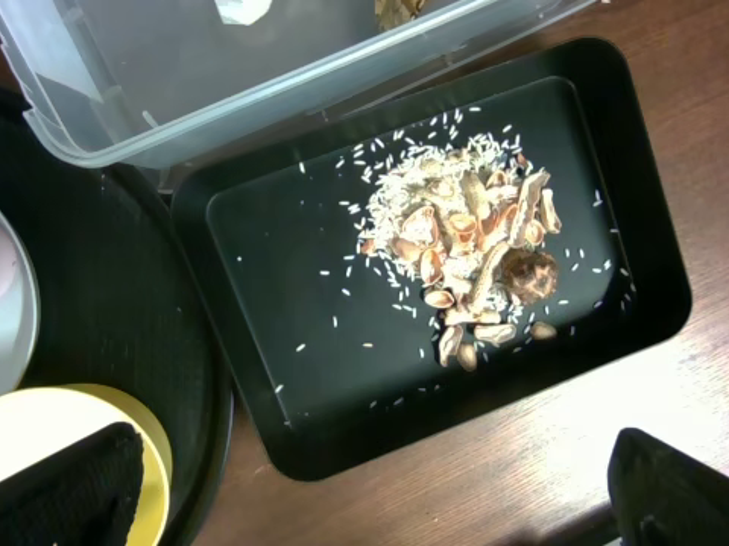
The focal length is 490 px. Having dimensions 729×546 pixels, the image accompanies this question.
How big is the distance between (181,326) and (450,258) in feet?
0.57

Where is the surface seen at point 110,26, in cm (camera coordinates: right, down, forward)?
(-14.8, -14.4, 28.6)

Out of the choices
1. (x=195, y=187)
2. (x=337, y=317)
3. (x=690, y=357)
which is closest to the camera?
(x=195, y=187)

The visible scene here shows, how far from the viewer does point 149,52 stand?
0.29 m

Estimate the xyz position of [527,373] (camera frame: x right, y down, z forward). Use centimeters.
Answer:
(10.6, 6.6, 31.7)

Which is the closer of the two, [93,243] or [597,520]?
[93,243]

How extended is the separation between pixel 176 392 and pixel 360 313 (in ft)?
0.41

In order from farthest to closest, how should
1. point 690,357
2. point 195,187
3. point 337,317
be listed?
point 690,357 > point 337,317 > point 195,187

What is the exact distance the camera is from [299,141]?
0.29 m

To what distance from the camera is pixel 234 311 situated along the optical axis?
0.30 meters

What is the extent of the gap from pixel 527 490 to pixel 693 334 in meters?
0.16

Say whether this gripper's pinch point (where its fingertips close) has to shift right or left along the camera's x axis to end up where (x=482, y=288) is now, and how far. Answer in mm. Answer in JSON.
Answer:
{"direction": "right", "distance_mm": 74}

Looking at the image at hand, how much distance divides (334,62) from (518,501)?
30.4 centimetres

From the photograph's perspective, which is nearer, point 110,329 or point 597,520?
point 110,329

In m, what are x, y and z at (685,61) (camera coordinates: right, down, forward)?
(0.216, -0.143, 0.324)

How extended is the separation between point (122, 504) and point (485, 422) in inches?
11.00

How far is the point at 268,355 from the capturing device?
0.31 metres

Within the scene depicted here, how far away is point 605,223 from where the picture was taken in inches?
12.77

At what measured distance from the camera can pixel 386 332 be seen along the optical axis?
317 millimetres

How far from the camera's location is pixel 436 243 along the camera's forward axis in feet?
1.02

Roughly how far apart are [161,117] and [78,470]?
26.0 cm

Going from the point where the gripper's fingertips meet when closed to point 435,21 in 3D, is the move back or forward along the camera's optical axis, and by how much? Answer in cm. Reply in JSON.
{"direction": "forward", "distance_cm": 11.1}

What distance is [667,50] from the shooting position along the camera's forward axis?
323 millimetres

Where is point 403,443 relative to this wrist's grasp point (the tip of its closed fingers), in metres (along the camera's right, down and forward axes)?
(0.022, 0.066, 0.196)

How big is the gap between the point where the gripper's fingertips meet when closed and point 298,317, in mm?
222

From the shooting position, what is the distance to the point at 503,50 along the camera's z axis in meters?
0.31
